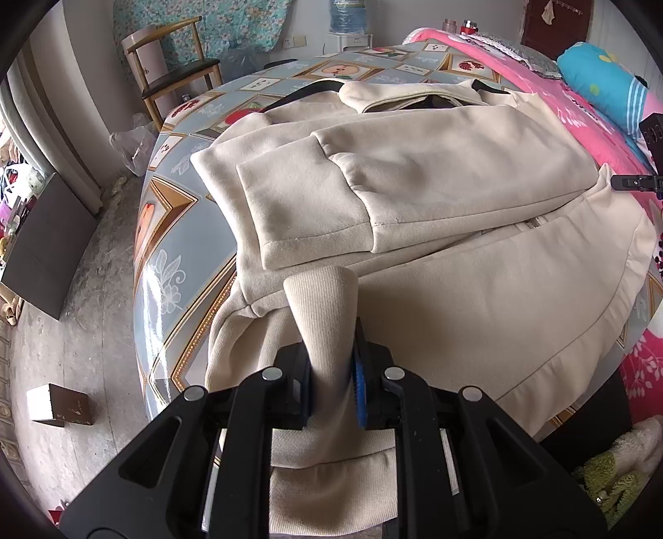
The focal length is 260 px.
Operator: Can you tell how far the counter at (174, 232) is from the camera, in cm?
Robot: ~18.3 cm.
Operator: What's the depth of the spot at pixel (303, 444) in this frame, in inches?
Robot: ~3.4 in.
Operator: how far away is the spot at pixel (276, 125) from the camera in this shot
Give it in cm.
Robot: ~22.4 cm.
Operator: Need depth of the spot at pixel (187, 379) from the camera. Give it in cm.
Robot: ~12.4 cm.
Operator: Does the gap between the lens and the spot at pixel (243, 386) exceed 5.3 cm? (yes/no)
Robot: Yes.
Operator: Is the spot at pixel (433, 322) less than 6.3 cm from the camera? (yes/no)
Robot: No.
